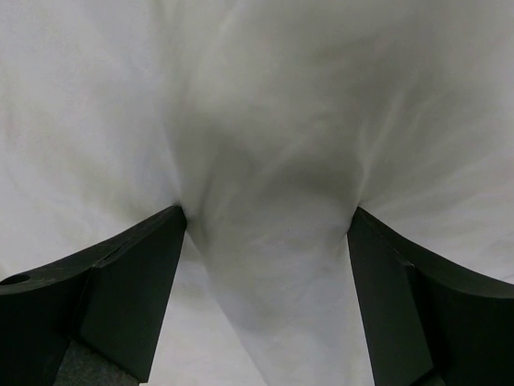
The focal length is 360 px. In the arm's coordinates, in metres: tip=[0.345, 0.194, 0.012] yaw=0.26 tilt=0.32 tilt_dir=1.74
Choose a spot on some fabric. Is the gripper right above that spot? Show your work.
Fabric: pixel (272, 91)
Going straight down, the gripper lands at: (263, 214)
Gap right in the image ≈ 0.004 m
Gap up in the image ≈ 0.055 m
Image right, in the arm's axes = (cos(yaw), sin(yaw)) = (cos(0.26), sin(0.26)) = (0.966, 0.257)
Image up, in the arm's axes = (-sin(yaw), cos(yaw)) = (-0.257, 0.966)
Move = gap right × image right + gap up × image up = 0.004 × (0.966, 0.257) + 0.055 × (-0.257, 0.966) = (-0.010, 0.054) m
New position = tip + move = (0.345, 0.194) + (-0.010, 0.054) = (0.335, 0.248) m
Length of the move = √((-0.010)² + 0.054²) = 0.055 m
Lined up (within 0.02 m)? 0.055 ≥ 0.02, so no
